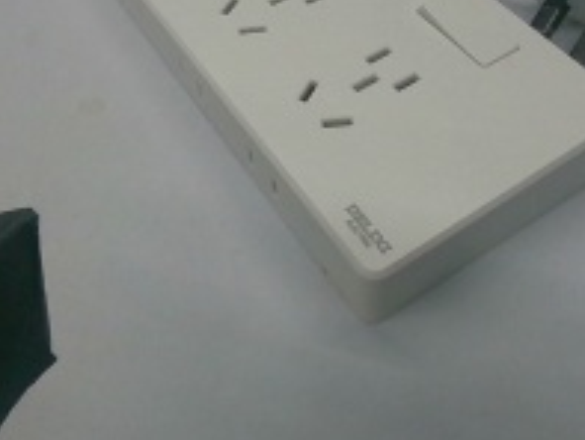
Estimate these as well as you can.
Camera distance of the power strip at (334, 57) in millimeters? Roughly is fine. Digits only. 180
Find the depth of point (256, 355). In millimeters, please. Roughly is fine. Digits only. 162
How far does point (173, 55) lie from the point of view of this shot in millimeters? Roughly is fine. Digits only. 201
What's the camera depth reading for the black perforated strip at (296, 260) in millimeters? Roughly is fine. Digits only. Not in the image.
